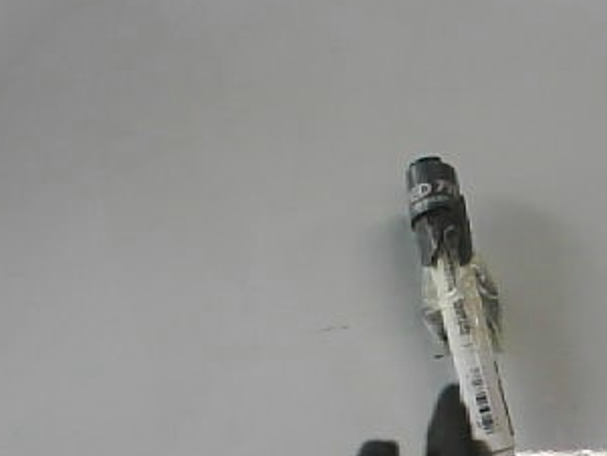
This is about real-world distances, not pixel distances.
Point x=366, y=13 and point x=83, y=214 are 14.0 cm apart.
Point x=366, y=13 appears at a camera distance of 42.0 cm.
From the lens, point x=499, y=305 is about 37.0 cm away.
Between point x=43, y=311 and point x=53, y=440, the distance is 4.9 cm.
